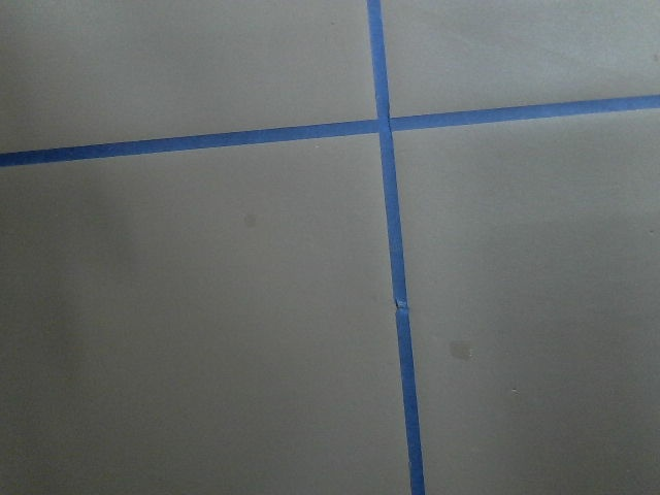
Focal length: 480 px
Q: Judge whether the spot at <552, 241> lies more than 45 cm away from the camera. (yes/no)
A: No.
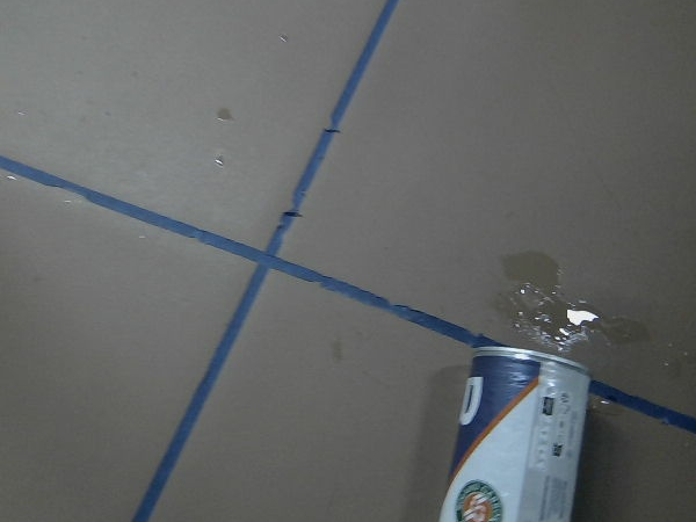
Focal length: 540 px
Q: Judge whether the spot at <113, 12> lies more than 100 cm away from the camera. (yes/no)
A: No.
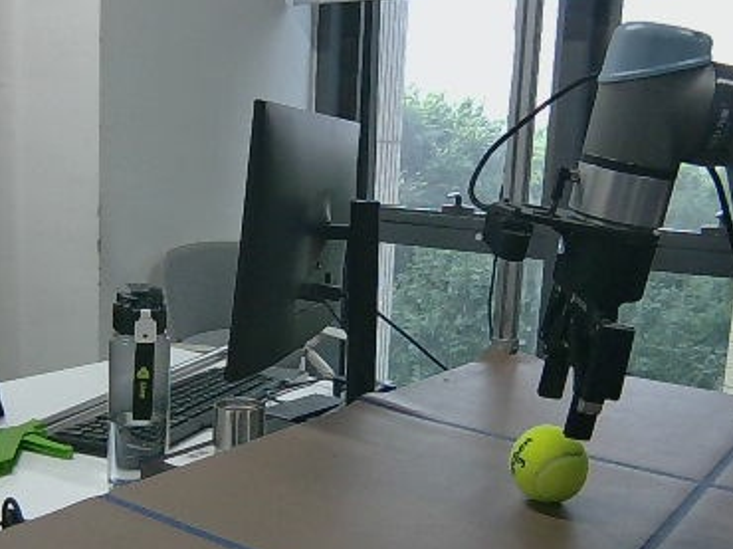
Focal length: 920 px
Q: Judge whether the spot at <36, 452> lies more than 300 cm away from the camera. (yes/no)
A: No.
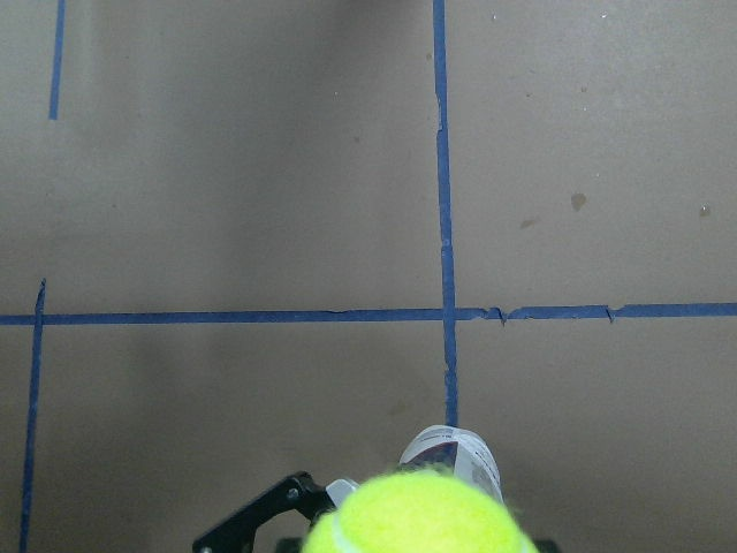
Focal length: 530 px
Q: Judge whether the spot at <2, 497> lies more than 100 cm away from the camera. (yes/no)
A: No.
